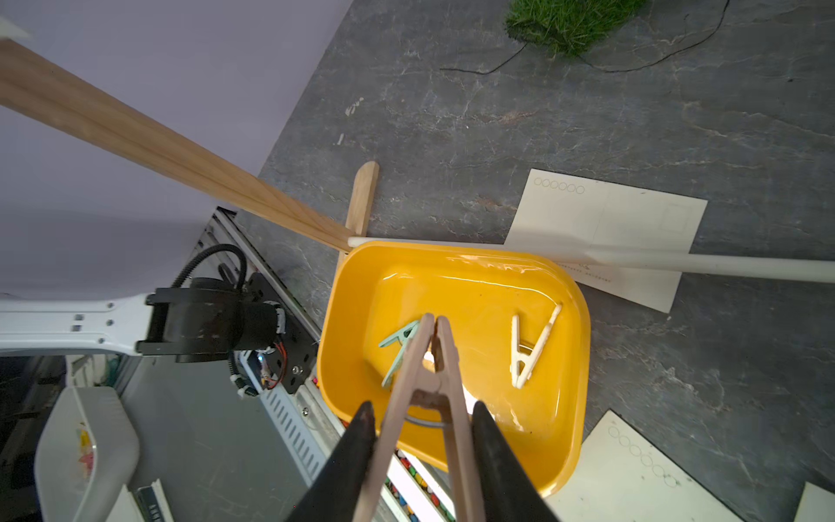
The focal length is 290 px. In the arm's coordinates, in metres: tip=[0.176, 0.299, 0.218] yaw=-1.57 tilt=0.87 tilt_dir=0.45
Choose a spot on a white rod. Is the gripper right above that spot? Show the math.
White rod: at (610, 256)
Spot straight below the gripper: (421, 420)
Error right in the picture ≈ 0.080 m
Error up in the picture ≈ 0.094 m
Picture right, in the arm's axes = (cos(yaw), sin(yaw)) = (cos(-1.57), sin(-1.57)) = (0.001, -1.000)
Picture up, in the arm's axes = (-sin(yaw), cos(yaw)) = (1.000, 0.001)
Move = error right * picture right + error up * picture up = 0.080 * (0.001, -1.000) + 0.094 * (1.000, 0.001) = (0.094, -0.080) m
Goal = tip + move = (0.176, 0.299) + (0.094, -0.080) = (0.270, 0.219) m
Length of the move = sqrt(0.094^2 + (-0.080)^2) = 0.123 m
Lined up (within 0.02 m)? 0.123 >= 0.02, so no
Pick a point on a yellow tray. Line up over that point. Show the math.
Yellow tray: at (395, 281)
Spot straight below the gripper: (421, 420)
Error right in the picture ≈ -0.139 m
Error up in the picture ≈ 0.094 m
Picture right, in the arm's axes = (cos(yaw), sin(yaw)) = (cos(-1.57), sin(-1.57)) = (0.001, -1.000)
Picture up, in the arm's axes = (-sin(yaw), cos(yaw)) = (1.000, 0.001)
Move = error right * picture right + error up * picture up = -0.139 * (0.001, -1.000) + 0.094 * (1.000, 0.001) = (0.094, 0.139) m
Goal = tip + move = (0.176, 0.299) + (0.094, 0.139) = (0.270, 0.438) m
Length of the move = sqrt(0.094^2 + 0.139^2) = 0.168 m
Lined up already (within 0.02 m)? 0.168 >= 0.02, so no
